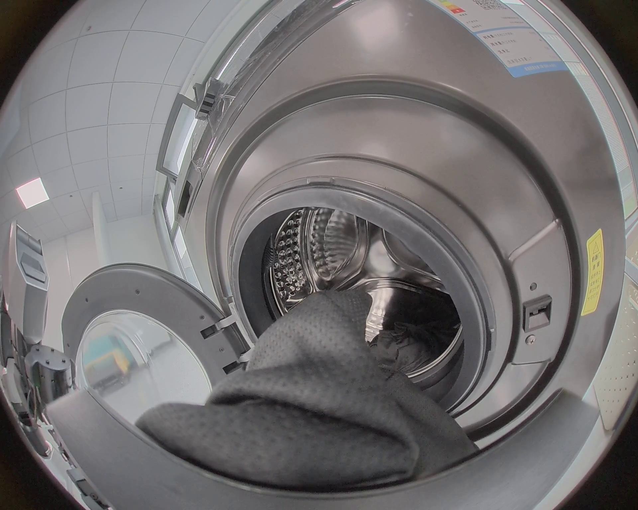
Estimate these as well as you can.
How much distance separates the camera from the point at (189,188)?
24.9cm
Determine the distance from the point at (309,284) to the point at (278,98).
49.0cm
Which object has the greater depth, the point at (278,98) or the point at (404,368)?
the point at (404,368)
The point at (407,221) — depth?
9.4cm
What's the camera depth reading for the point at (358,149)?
10.3cm
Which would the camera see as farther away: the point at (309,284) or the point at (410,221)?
the point at (309,284)
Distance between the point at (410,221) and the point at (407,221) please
0.2cm
